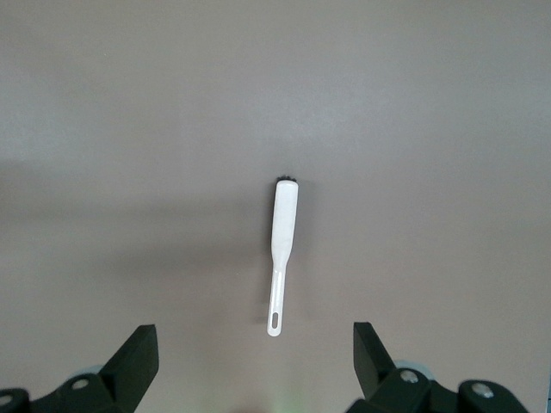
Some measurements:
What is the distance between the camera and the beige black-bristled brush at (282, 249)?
Somewhere near 60.2cm.
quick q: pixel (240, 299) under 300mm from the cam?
No.
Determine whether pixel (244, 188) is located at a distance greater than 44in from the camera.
No.
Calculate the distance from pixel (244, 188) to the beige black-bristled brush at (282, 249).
About 13.5cm apart.
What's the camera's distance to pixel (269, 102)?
I'd say 60.1cm.
